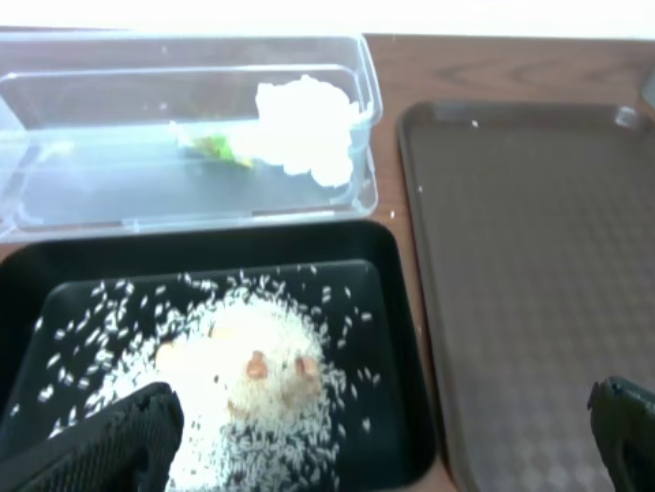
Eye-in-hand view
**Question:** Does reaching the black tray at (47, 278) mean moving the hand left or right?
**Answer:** left

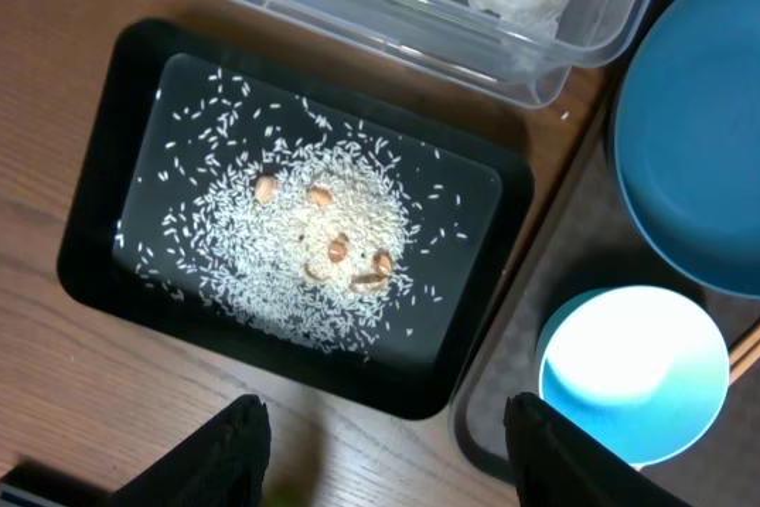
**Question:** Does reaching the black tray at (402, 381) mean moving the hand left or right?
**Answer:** right

